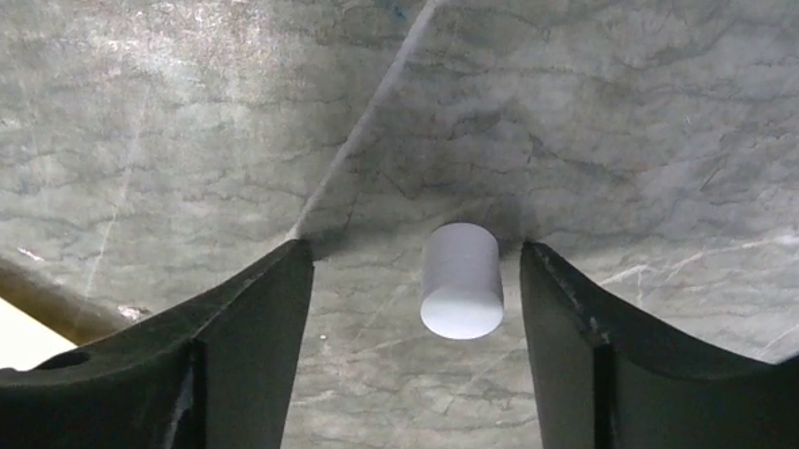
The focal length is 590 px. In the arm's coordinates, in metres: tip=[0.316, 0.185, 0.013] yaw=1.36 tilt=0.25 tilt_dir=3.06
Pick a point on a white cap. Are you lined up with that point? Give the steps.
White cap: at (463, 291)
Spot straight below the gripper: (416, 253)
Error right in the picture ≈ 0.011 m
Error up in the picture ≈ 0.004 m
Picture right, in the arm's axes = (cos(yaw), sin(yaw)) = (cos(1.36), sin(1.36)) = (0.209, 0.978)
Picture up, in the arm's axes = (-sin(yaw), cos(yaw)) = (-0.978, 0.209)
Move = error right * picture right + error up * picture up = 0.011 * (0.209, 0.978) + 0.004 * (-0.978, 0.209) = (-0.002, 0.012) m
Target = tip + move = (0.316, 0.185) + (-0.002, 0.012) = (0.314, 0.197) m
Length of the move = sqrt((-0.002)^2 + 0.012^2) = 0.012 m
Lined up (within 0.02 m)? 0.012 < 0.02, so yes
